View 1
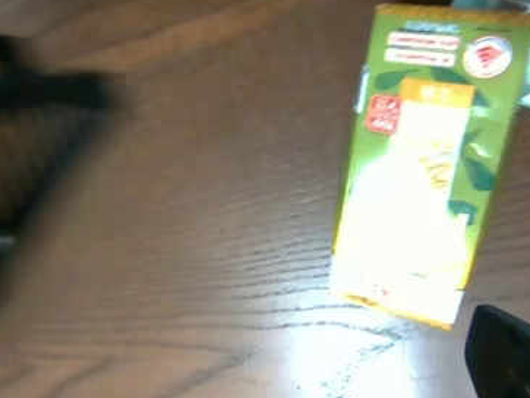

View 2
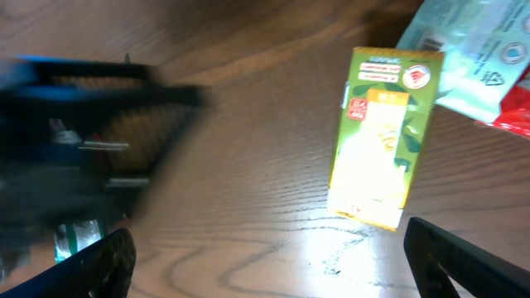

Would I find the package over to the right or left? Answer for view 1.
Right.

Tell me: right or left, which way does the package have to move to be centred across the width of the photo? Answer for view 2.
Left.

